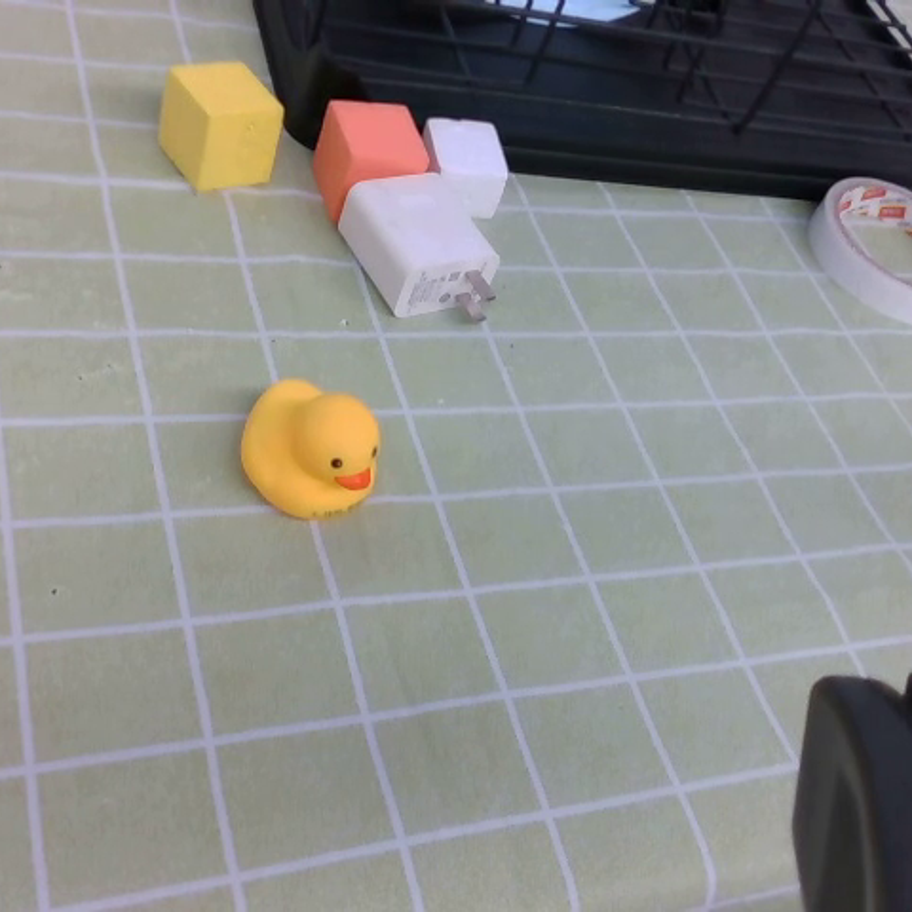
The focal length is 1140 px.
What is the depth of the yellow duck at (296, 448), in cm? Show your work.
True size ~ 4.7 cm
Edge pixels: (243, 432), (374, 471)
Size in pixels = sqrt((374 - 243)**2 + (471 - 432)**2) = 137 px
Depth = focal length * true size / size in pixels = 1140 * 4.7 / 137 = 39.1 cm
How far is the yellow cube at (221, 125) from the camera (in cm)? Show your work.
True size ~ 4.8 cm
Edge pixels: (221, 63), (221, 187)
Size in pixels = 187 - 63 = 124 px
Depth = focal length * true size / size in pixels = 1140 * 4.8 / 124 = 44.1 cm
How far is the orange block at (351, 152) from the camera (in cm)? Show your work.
True size ~ 4.7 cm
Edge pixels: (314, 172), (412, 122)
Size in pixels = sqrt((412 - 314)**2 + (172 - 122)**2) = 110 px
Depth = focal length * true size / size in pixels = 1140 * 4.7 / 110 = 48.7 cm
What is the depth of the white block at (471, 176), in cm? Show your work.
True size ~ 4.4 cm
Edge pixels: (456, 120), (482, 217)
Size in pixels = sqrt((482 - 456)**2 + (217 - 120)**2) = 100 px
Depth = focal length * true size / size in pixels = 1140 * 4.4 / 100 = 50.2 cm
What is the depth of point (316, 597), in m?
0.368
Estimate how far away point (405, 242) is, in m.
0.449
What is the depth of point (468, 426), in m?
0.436
